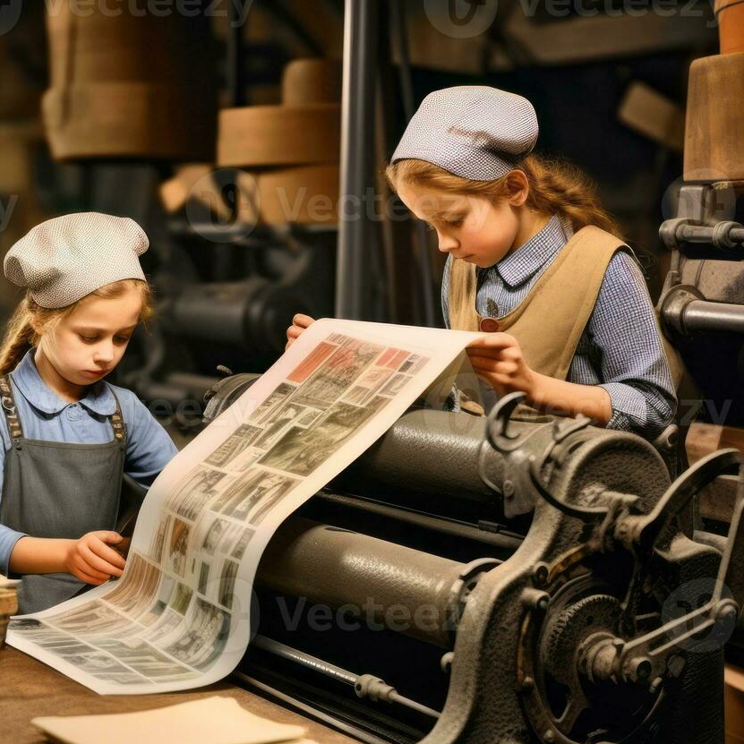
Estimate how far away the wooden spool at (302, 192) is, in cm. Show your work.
Edge pixels: (255, 196), (338, 196)
True span ≈ 26.4 cm
Span in pixels = 338 − 255 = 83 px
Focal length ≈ 1340 px
Depth = focal length × true span ÷ span in pixels = 1340 × 26.4 ÷ 83 = 426.2 cm
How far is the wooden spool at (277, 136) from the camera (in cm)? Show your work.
Edge pixels: (217, 138), (340, 134)
True span ≈ 38.4 cm
Span in pixels = √((340 − 217)² + (138 − 134)²) = 123 px
Depth = focal length × true span ÷ span in pixels = 1340 × 38.4 ÷ 123 = 418.3 cm
